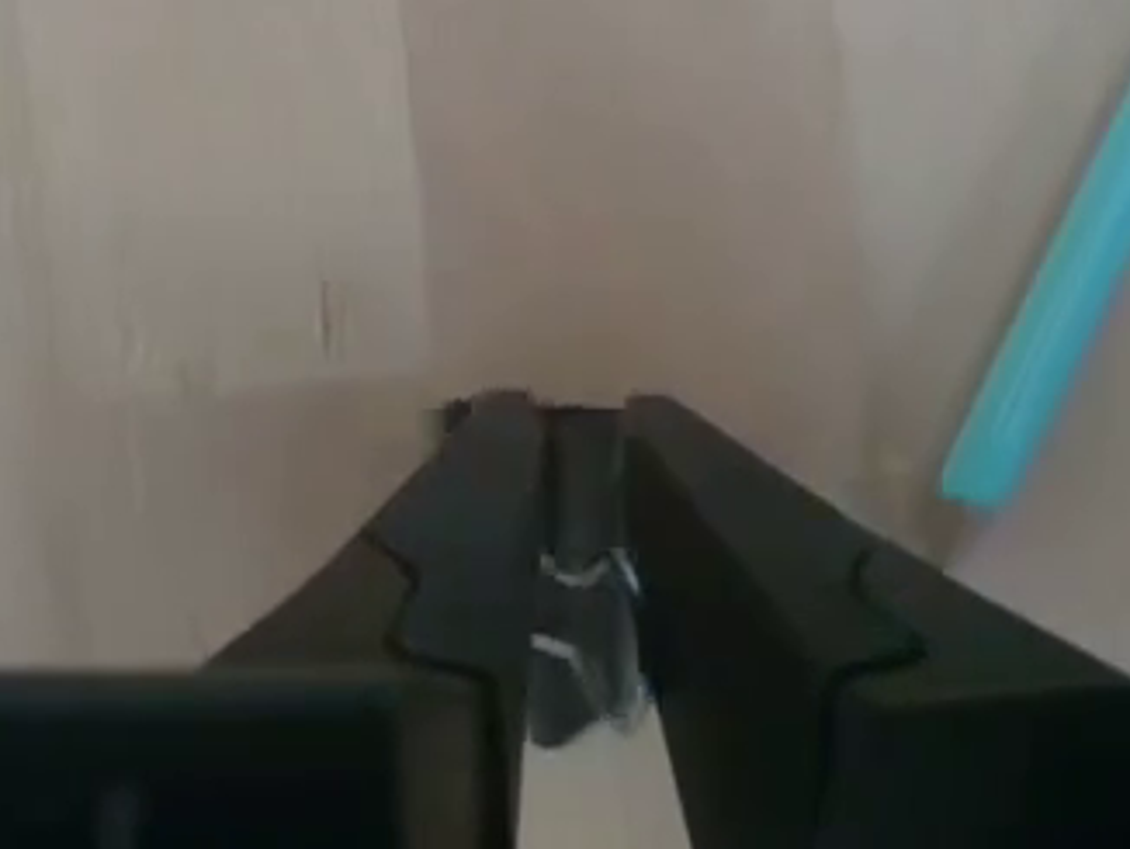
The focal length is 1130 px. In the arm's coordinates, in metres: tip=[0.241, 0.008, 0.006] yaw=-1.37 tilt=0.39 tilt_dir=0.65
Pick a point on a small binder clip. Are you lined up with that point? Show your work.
Small binder clip: at (573, 594)
Going straight down, the gripper lands at: (585, 454)
Gap right in the picture ≈ -0.001 m
Gap up in the picture ≈ -0.015 m
Picture right, in the arm's axes = (cos(yaw), sin(yaw)) = (cos(-1.37), sin(-1.37)) = (0.199, -0.980)
Picture up, in the arm's axes = (-sin(yaw), cos(yaw)) = (0.980, 0.199)
Move = gap right × picture right + gap up × picture up = -0.001 × (0.199, -0.980) + (-0.015) × (0.980, 0.199) = (-0.015, -0.002) m
Target = tip + move = (0.241, 0.008) + (-0.015, -0.002) = (0.226, 0.006) m
Length of the move = √((-0.015)² + (-0.002)²) = 0.015 m
Lined up (within 0.02 m)? 0.015 < 0.02, so yes
